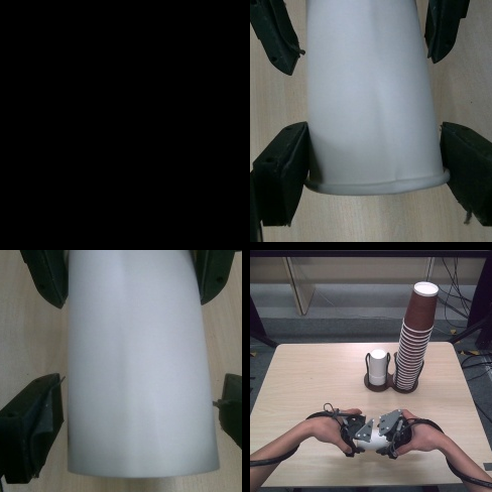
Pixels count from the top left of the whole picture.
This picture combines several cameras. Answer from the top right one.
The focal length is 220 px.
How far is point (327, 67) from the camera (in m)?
0.08
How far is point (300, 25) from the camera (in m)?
0.18
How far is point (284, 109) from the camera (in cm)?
17.9
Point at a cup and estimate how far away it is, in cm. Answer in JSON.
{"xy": [370, 101], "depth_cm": 7.1}
